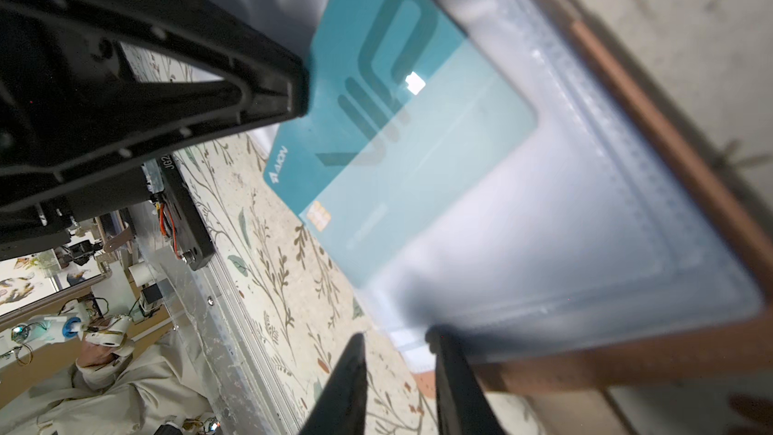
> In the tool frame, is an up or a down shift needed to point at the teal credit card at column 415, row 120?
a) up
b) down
a
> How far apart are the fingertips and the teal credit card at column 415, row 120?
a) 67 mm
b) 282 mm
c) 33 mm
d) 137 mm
a
